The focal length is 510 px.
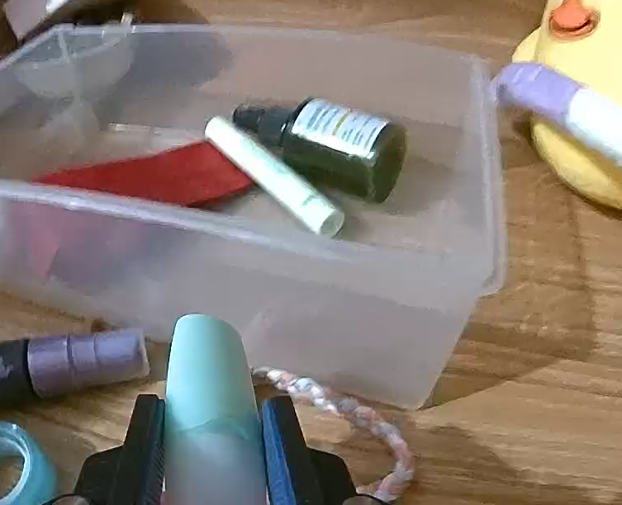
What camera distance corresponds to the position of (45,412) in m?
0.17

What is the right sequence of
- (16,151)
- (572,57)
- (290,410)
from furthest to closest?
(16,151), (572,57), (290,410)

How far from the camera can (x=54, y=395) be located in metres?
0.17

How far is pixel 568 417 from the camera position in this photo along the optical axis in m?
0.18

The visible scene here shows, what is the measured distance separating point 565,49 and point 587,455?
7.51 inches

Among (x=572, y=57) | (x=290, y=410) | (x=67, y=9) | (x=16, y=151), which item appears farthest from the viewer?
(x=67, y=9)

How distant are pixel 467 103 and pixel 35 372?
23.9 centimetres

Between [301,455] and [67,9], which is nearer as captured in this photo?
[301,455]

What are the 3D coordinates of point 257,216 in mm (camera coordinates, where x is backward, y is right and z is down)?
(-255, -27, -18)

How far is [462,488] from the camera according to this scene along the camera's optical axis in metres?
0.16

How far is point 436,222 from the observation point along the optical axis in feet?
0.84

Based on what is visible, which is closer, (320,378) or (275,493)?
(275,493)

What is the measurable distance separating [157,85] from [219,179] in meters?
0.08

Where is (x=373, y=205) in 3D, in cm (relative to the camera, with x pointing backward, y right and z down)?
(-26.2, 3.3, -2.4)

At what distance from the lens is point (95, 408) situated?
0.17 meters

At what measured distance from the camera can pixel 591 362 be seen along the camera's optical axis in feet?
0.64

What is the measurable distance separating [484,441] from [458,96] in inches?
6.70

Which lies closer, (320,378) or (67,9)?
(320,378)

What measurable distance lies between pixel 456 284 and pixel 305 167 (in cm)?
14.3

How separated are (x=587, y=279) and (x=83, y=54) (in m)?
0.32

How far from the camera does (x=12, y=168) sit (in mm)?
258

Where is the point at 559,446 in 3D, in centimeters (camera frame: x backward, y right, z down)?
(-16.8, 9.8, 7.0)

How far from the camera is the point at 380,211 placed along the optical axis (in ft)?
0.86
